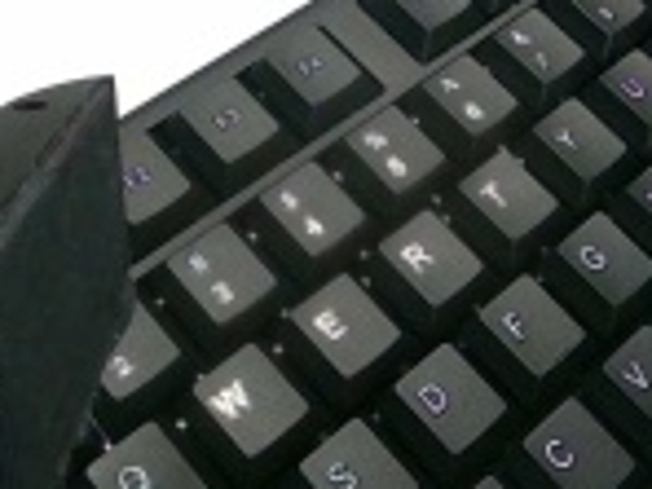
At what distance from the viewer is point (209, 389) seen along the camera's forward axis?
14.2cm

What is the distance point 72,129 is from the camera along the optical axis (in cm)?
9.9

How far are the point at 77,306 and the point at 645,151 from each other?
0.115 m

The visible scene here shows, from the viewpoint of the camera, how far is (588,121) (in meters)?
0.172

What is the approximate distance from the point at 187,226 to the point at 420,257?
0.128 feet

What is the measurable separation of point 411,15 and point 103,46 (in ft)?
0.208

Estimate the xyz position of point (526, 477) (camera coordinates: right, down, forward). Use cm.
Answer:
(3.0, 3.5, 14.4)

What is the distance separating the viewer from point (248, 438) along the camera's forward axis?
13.9 cm

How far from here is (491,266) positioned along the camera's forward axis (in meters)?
0.161

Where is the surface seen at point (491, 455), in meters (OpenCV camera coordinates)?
(0.026, 0.033, 0.148)

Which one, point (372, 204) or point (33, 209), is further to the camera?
point (372, 204)

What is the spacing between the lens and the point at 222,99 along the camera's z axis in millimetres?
166

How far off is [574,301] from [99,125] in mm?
88

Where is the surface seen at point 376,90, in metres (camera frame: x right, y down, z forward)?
(0.009, -0.028, 0.174)

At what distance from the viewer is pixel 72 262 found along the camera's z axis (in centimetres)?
9.8

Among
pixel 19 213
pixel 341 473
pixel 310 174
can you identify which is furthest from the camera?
pixel 310 174

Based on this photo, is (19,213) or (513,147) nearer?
(19,213)

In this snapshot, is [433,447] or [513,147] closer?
[433,447]

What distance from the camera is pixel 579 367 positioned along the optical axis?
0.508 feet

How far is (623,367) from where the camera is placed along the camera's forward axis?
0.497ft

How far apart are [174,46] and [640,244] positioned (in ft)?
0.329

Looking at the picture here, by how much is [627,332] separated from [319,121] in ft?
0.210

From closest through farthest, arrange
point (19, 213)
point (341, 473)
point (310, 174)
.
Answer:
point (19, 213)
point (341, 473)
point (310, 174)
